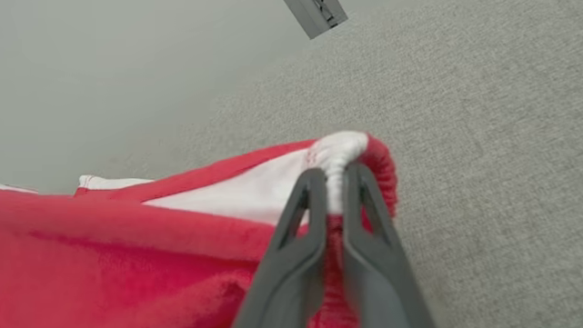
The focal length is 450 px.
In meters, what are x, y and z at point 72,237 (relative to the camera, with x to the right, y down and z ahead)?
(-0.098, 0.033, 0.211)

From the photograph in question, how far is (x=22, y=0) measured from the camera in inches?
24.86

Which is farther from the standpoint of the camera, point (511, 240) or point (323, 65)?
point (323, 65)

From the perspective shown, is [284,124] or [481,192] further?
[284,124]

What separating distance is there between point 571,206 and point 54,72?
73.7 centimetres

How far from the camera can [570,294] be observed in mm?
122

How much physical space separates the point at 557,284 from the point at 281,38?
58.8 cm

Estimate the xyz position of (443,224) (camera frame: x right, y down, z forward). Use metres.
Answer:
(0.055, 0.022, 0.160)

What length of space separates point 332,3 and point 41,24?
0.415 m

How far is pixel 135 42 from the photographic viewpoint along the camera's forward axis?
668 mm

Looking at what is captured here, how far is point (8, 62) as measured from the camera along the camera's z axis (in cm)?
69.1

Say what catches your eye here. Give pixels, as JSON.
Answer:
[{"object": "garment", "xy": [93, 294]}]

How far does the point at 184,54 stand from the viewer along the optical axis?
0.678 m

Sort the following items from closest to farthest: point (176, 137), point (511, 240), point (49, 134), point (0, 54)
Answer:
point (511, 240), point (176, 137), point (0, 54), point (49, 134)

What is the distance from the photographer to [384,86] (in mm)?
240

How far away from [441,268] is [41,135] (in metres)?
0.785

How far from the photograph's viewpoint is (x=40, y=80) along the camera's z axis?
71.0 cm

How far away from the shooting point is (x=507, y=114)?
178 mm
